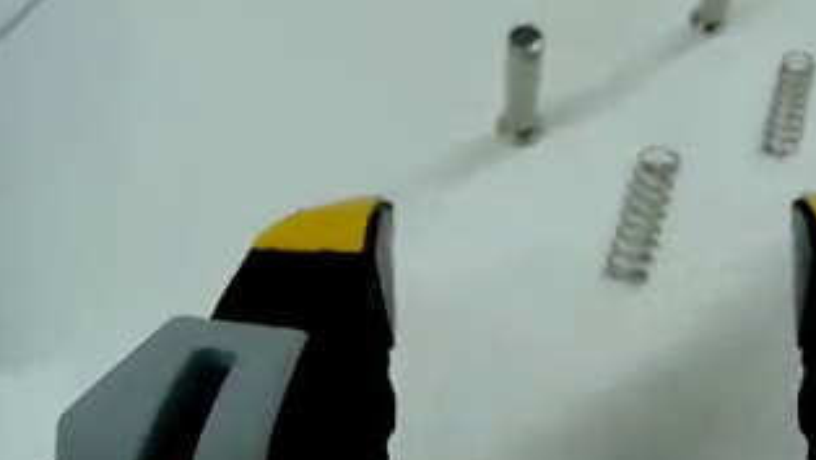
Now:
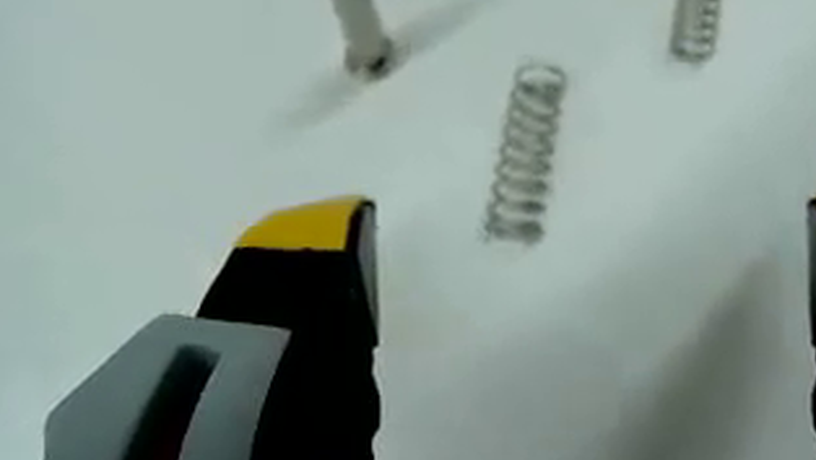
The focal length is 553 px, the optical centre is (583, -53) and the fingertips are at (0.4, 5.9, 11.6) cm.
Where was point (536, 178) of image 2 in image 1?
[649, 237]
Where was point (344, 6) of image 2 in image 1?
[511, 87]
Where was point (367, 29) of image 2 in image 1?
[526, 106]
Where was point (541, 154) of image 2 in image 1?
[654, 219]
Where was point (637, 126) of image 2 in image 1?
[731, 204]
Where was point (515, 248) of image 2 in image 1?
[626, 289]
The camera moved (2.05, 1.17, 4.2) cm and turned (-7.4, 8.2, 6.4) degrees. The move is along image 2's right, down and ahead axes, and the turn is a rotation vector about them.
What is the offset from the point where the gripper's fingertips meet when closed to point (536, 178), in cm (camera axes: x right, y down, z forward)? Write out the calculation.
Match in image 1: (649, 237)
Lens distortion: too large to triangulate
Estimated depth ≈ 15.2 cm
Right of the camera ≈ -1.4 cm
Down from the camera ≈ 6.8 cm
From the fingertips = (right, down, depth) − fingertips = (-1.4, 6.8, 15.2) − (0.4, 5.9, 11.6) = (-1.8, 0.9, 3.6) cm
Between the fingers? no
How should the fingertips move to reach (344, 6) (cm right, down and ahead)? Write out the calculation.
Match in image 1: (511, 87)
Lens distortion: too large to triangulate
Estimated depth ≈ 13.7 cm
Right of the camera ≈ -6.4 cm
Down from the camera ≈ 1.6 cm
From the fingertips = (right, down, depth) − fingertips = (-6.4, 1.6, 13.7) − (0.4, 5.9, 11.6) = (-6.8, -4.3, 2.1) cm
Between the fingers? no
